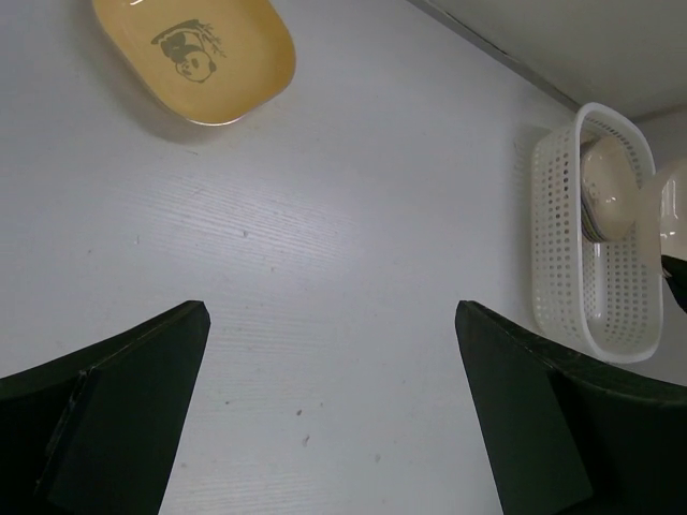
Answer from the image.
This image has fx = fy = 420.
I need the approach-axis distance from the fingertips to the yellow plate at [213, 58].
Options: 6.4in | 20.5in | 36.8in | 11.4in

11.4in

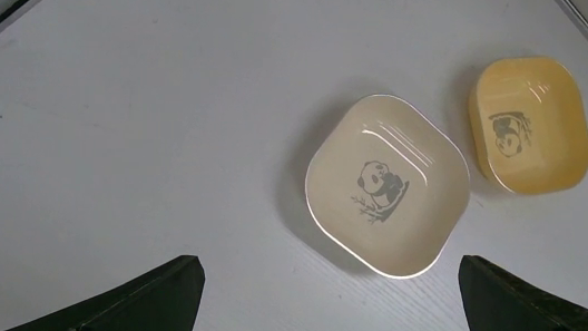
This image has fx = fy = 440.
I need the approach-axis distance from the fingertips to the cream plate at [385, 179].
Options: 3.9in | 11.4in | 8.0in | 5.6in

8.0in

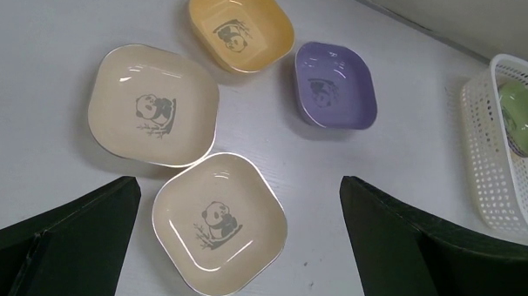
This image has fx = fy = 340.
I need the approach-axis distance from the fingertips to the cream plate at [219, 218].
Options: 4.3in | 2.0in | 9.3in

4.3in

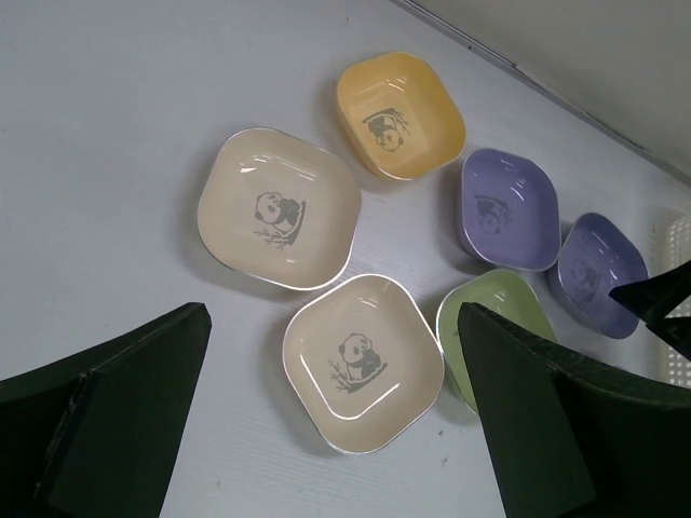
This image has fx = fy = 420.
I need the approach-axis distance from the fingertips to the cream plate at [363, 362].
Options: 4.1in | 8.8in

4.1in

